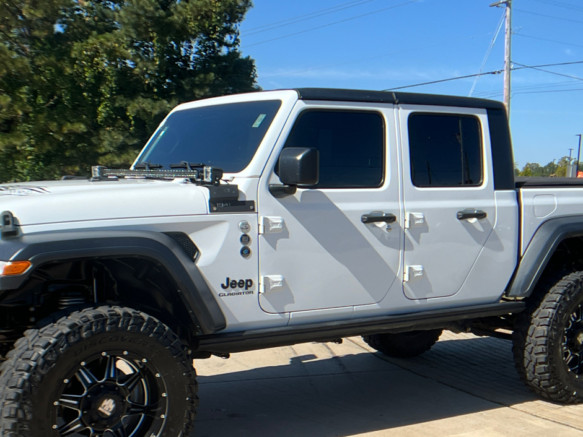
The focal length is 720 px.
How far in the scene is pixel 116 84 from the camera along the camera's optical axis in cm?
2315

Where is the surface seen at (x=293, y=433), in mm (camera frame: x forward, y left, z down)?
(4728, -12, 1442)

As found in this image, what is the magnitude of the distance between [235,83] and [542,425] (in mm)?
21627

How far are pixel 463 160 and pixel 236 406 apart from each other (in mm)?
2456

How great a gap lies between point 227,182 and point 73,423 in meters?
1.52

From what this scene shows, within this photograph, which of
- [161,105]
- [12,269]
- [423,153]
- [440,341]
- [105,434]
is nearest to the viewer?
[12,269]

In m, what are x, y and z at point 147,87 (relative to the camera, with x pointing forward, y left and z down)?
(23.91, 4.70, -4.26)

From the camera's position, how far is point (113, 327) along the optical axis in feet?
11.6

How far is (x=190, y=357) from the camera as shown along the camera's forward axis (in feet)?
12.9

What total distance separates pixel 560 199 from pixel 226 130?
8.81 feet

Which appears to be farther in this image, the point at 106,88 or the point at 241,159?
the point at 106,88

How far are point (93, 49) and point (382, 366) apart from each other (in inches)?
754

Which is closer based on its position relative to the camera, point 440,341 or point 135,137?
point 440,341

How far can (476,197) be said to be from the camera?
16.6 feet

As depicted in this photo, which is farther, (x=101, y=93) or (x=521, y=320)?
(x=101, y=93)

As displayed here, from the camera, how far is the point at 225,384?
599 cm

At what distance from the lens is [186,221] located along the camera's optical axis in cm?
383

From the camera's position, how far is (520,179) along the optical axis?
5692 mm

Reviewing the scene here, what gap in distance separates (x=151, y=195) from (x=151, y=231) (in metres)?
0.20

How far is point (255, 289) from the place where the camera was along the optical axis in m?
4.06

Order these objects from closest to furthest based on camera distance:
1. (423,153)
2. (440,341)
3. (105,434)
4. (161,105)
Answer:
(105,434) → (423,153) → (440,341) → (161,105)

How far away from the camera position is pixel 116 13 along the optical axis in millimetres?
23268

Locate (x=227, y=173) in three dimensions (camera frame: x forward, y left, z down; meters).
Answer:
(4.23, 0.37, -0.26)
